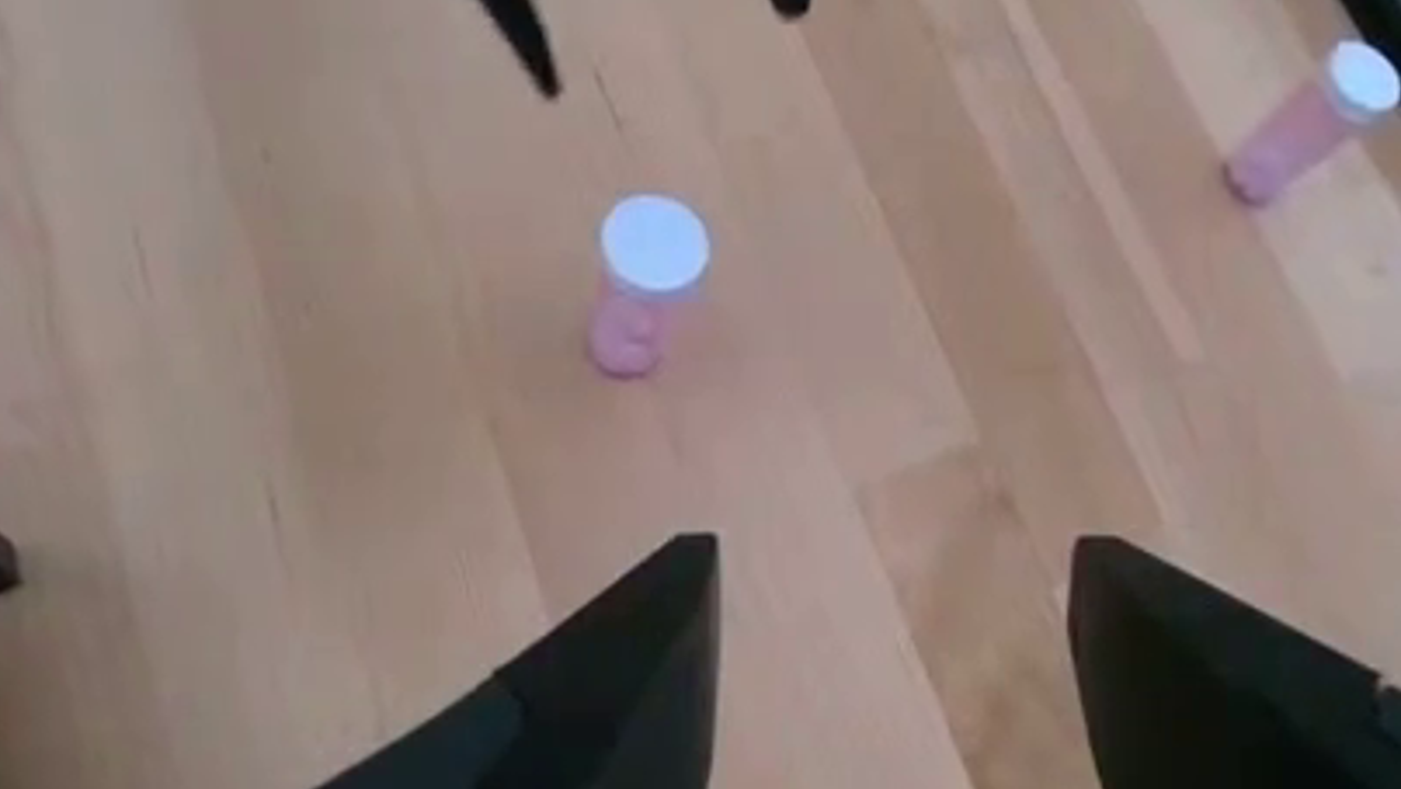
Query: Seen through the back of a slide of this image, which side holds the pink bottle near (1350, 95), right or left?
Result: left
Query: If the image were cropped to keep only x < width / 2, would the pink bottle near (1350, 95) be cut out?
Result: yes
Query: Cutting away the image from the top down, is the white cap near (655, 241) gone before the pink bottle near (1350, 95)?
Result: no
